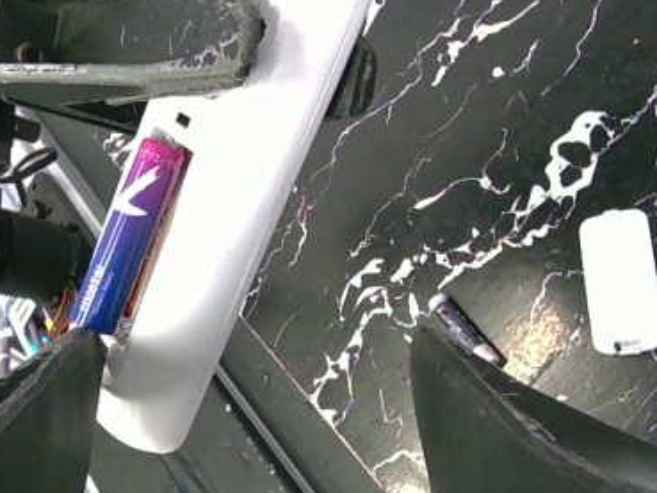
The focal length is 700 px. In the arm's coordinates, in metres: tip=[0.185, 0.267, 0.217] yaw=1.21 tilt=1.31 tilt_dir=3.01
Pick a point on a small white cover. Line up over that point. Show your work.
Small white cover: at (622, 282)
Going straight down, the gripper lands at: (258, 345)
Gap right in the image ≈ 0.030 m
Gap up in the image ≈ 0.055 m
Image right, in the arm's axes = (cos(yaw), sin(yaw)) = (cos(1.21), sin(1.21)) = (0.353, 0.936)
Image up, in the arm's axes = (-sin(yaw), cos(yaw)) = (-0.936, 0.353)
Move = gap right · image right + gap up · image up = 0.030 · (0.353, 0.936) + 0.055 · (-0.936, 0.353) = (-0.041, 0.047) m
New position = tip + move = (0.185, 0.267) + (-0.041, 0.047) = (0.144, 0.314) m
Length of the move = √((-0.041)² + 0.047²) = 0.062 m
Lined up already (within 0.02 m)? 0.062 ≥ 0.02, so no
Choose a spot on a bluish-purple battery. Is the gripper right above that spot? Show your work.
Bluish-purple battery: at (127, 234)
Going straight down, the gripper lands at: (258, 345)
Gap right in the image ≈ -0.012 m
Gap up in the image ≈ 0.021 m
Image right, in the arm's axes = (cos(yaw), sin(yaw)) = (cos(1.21), sin(1.21)) = (0.353, 0.936)
Image up, in the arm's axes = (-sin(yaw), cos(yaw)) = (-0.936, 0.353)
Move = gap right · image right + gap up · image up = -0.012 · (0.353, 0.936) + 0.021 · (-0.936, 0.353) = (-0.024, -0.004) m
New position = tip + move = (0.185, 0.267) + (-0.024, -0.004) = (0.161, 0.263) m
Length of the move = √((-0.024)² + (-0.004)²) = 0.024 m
Lined up (within 0.02 m)? 0.024 ≥ 0.02, so no
